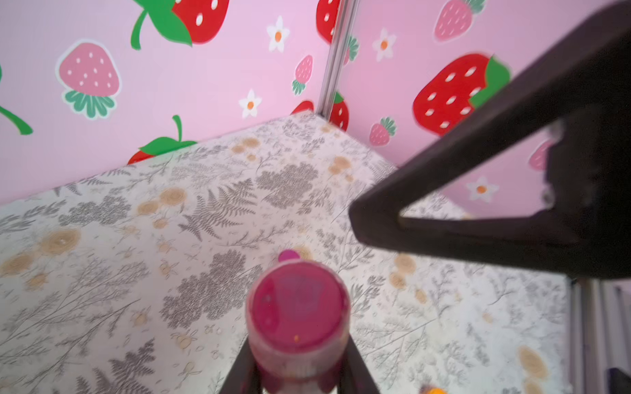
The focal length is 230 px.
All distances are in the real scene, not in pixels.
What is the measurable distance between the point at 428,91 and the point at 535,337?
1.511 ft

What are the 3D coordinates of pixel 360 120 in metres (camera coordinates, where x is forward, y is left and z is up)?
(0.674, -0.129, 0.205)

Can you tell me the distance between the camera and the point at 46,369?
0.206 metres

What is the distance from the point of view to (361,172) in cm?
53.3

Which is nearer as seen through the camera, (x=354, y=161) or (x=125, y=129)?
(x=125, y=129)

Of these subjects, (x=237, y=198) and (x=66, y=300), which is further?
(x=237, y=198)

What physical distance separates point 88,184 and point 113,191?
43 mm

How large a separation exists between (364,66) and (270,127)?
0.930ft

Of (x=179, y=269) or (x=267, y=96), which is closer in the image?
(x=179, y=269)

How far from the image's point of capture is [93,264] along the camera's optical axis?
0.917 ft

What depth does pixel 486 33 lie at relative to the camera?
0.431 m

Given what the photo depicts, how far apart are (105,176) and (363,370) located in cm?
49.1

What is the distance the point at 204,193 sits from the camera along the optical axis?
1.307ft

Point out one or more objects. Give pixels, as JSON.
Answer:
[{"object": "paint jar", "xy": [297, 305]}]

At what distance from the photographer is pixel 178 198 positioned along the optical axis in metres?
0.378

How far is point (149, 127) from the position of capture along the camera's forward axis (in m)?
0.411

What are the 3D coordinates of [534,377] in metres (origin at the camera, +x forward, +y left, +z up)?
(0.299, -0.286, -0.221)

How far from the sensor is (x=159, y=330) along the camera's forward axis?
0.247 m
